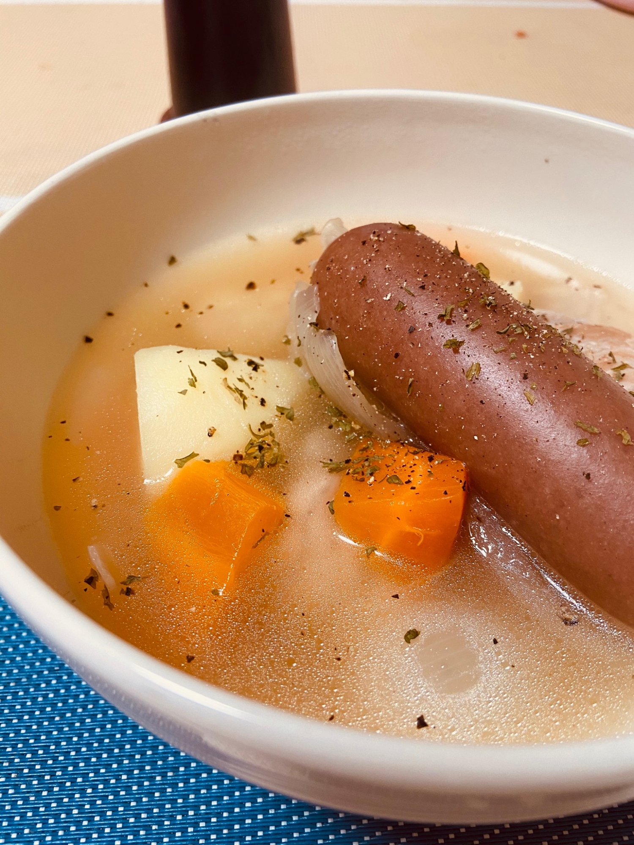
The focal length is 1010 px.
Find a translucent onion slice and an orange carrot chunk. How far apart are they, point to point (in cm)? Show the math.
Translucent onion slice: at (335, 368), depth ≈ 19.7 cm
Orange carrot chunk: at (210, 523), depth ≈ 17.6 cm
Gap across the image ≈ 3.6 cm
Depth gap = 19.7 - 17.6 = 2.1 cm
Straight-line distance = sqrt(gap across the image^2 + depth gap^2) = sqrt(3.6^2 + 2.1^2) = 4.2 cm
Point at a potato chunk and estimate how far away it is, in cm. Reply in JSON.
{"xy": [205, 402], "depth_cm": 19.2}
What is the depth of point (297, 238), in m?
0.241
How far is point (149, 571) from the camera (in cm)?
17.7
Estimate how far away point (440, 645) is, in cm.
17.0
